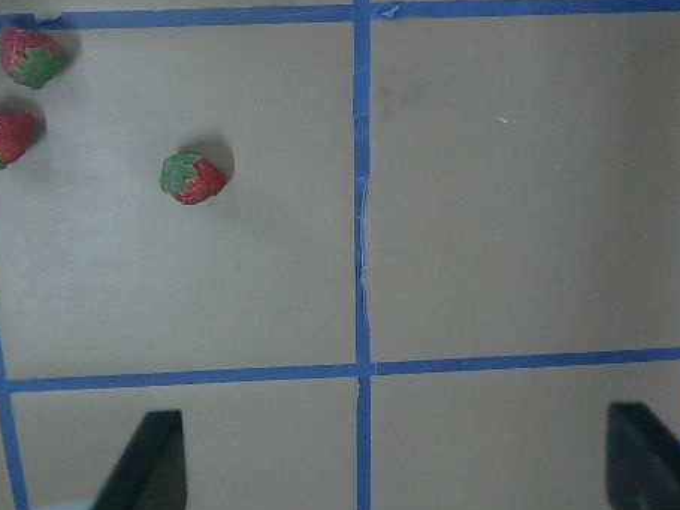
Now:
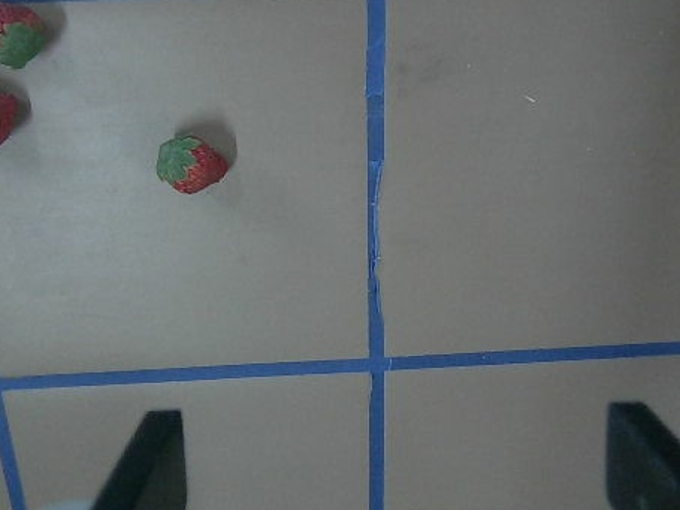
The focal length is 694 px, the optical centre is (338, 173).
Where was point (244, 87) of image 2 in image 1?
[241, 108]
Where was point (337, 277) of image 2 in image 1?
[326, 285]
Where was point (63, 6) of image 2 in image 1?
[78, 34]
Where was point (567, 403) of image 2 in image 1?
[543, 407]
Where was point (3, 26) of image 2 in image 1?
[25, 50]
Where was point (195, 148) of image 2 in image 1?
[195, 162]
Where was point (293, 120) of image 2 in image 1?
[286, 138]
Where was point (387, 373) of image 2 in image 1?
[373, 378]
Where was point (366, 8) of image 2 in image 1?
[353, 37]
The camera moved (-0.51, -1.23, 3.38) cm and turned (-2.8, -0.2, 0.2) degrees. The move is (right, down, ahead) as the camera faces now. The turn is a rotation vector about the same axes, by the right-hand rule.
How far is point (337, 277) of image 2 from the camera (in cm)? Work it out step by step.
In image 1: (326, 285)
Lens distortion: small
With the camera's turn undone = (326, 285) rotated by (2.8, 0.2, -0.2) degrees = (329, 250)
Parallax in y = 250 − 277 = -27 px
Pixels from centre = 250 − 173 = 77 px
Depth = (focal length × move down − pixels from centre × move ahead) ÷ parallax = (694 × (-1.23) − 77 × 3.38) ÷ (-27) = (-853.62 − 260.26) ÷ (-27) = -1113.88 ÷ (-27) = 41.3 cm
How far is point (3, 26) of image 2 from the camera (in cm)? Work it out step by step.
In image 1: (25, 50)
Lens distortion: small
With the camera's turn undone = (25, 50) rotated by (2.8, 0.2, -0.2) degrees = (24, 16)
Parallax in x = 24 − 3 = 21 px
Pixels from centre = 24 − 338 = -314 px
Depth = (focal length × move right − pixels from centre × move ahead) ÷ parallax = (694 × (-0.51) − (-314) × 3.38) ÷ 21 = (-353.94 − (-1061.32)) ÷ 21 = 707.38 ÷ 21 = 33.7 cm
